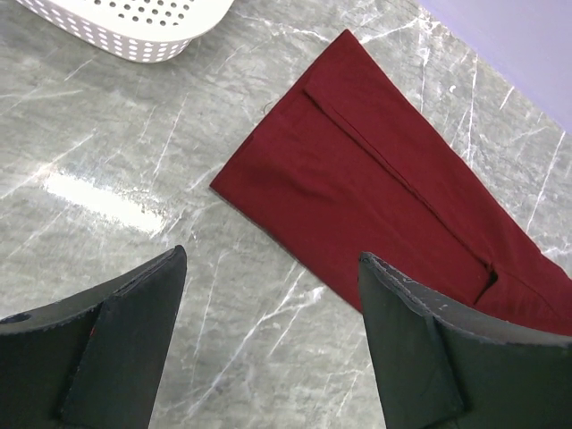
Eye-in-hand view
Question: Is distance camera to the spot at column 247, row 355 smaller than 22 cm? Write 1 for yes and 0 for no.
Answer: 0

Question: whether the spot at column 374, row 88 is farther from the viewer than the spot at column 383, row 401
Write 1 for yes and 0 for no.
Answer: 1

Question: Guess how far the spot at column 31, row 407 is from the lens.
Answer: About 6.4 cm

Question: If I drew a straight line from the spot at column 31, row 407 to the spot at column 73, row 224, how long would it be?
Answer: About 25.9 cm

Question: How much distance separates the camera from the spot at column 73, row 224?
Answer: About 28.8 cm

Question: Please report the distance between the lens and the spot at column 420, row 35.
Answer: About 49.3 cm

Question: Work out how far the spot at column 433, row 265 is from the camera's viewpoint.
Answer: About 44.6 cm

